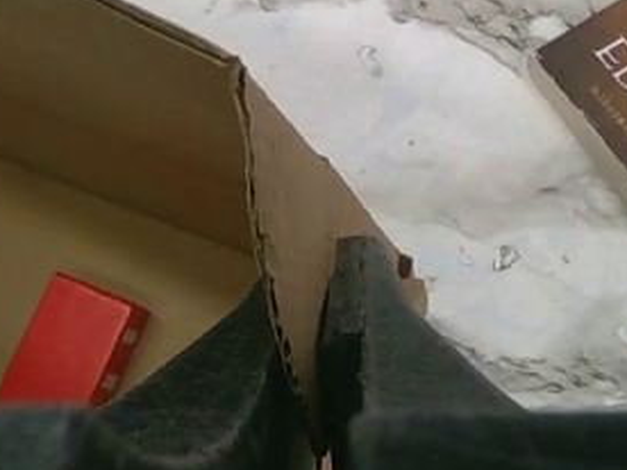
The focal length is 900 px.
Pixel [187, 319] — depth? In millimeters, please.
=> About 274 millimeters.
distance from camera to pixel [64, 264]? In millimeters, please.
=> Approximately 282 millimeters.
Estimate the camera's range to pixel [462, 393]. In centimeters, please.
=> Roughly 8 centimeters.
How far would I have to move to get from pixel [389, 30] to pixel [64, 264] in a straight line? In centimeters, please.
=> Best guess: 13 centimeters.
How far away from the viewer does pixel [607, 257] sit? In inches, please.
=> Roughly 10 inches from the viewpoint.
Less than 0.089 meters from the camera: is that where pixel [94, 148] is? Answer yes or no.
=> no
